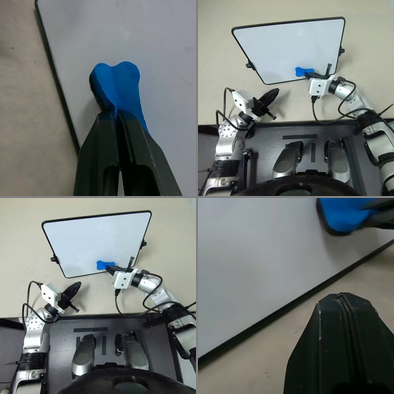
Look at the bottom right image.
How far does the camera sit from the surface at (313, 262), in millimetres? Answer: Close to 203 mm.
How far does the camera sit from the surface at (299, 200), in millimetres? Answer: Close to 169 mm.
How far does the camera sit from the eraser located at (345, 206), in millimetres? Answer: Close to 184 mm.
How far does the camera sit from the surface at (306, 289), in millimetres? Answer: Close to 208 mm.
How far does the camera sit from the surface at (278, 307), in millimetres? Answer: Close to 190 mm.
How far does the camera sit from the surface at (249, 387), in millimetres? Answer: Close to 147 mm.
